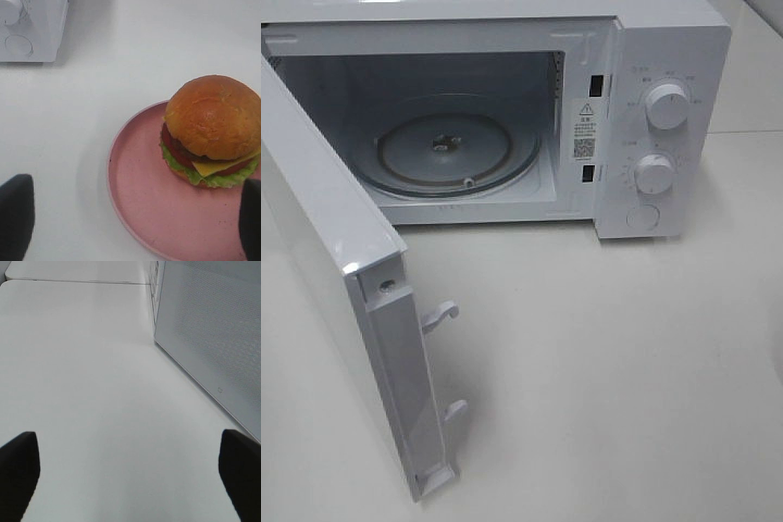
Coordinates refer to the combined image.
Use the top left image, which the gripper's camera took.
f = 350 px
Operator: Is the tool tip left of the pink plate at (147, 200)? Reply YES or NO.
Robot: YES
Operator: Relative to my gripper, is the burger at (214, 127) on the left or the right?
Robot: Right
Operator: With 10 cm more along my pointing direction, would I still be short of the pink plate at (147, 200)? Reply YES or NO.
Robot: YES
Operator: From the fingertips, how far forward (along the gripper axis) is the burger at (214, 127) in centimeters? Round it.
Robot: 20 cm
